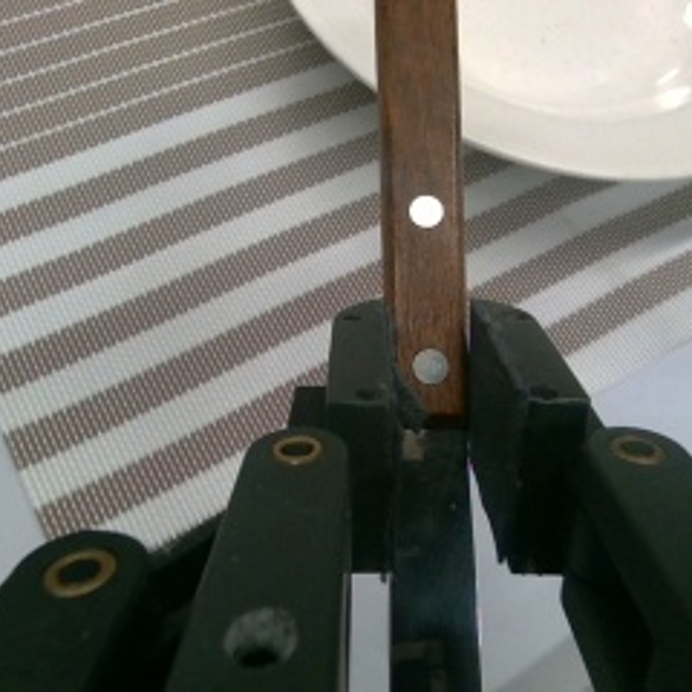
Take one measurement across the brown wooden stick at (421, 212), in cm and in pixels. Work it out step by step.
Physical size ≈ 1.3 cm
Endpoints: (381, 214), (459, 212)
Size in the image = √((459 − 381)² + (214 − 212)²) = 78 px
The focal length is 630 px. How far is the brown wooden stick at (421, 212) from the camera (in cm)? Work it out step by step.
Depth = focal length × physical size ÷ size in the image = 630 × 1.3 ÷ 78 = 10.5 cm
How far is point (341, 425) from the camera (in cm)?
7.8
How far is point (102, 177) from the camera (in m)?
0.200
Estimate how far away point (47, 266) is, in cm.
18.7
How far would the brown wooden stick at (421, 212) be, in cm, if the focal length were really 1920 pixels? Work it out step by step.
Depth = focal length × physical size ÷ size in the image = 1920 × 1.3 ÷ 78 = 32.0 cm
